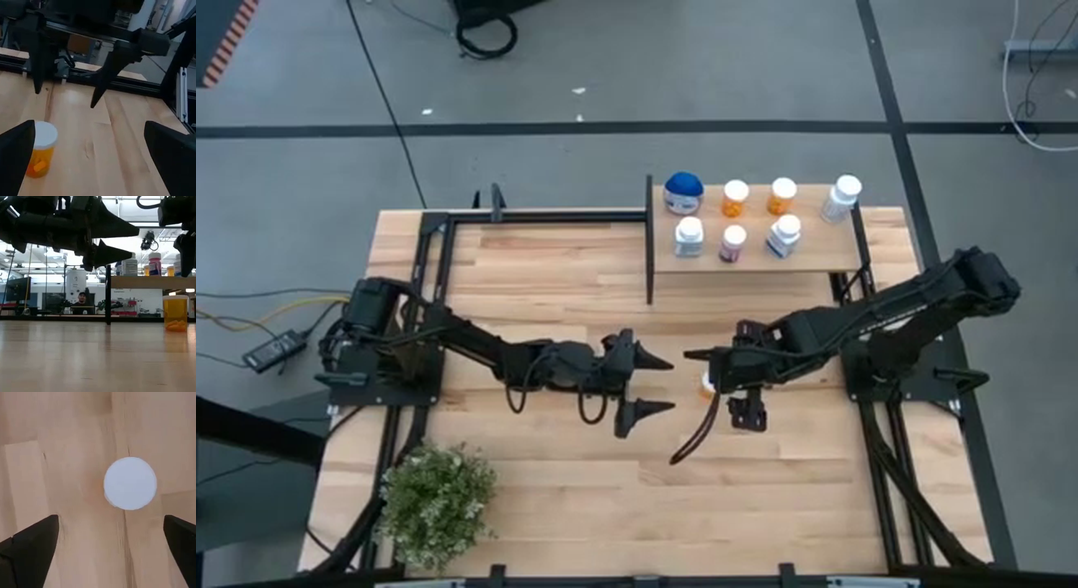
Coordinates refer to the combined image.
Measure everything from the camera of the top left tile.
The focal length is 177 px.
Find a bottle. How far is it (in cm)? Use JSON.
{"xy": [39, 156], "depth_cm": 21.5}
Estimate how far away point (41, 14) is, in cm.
17.8
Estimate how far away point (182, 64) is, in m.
0.480
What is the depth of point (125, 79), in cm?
55.3
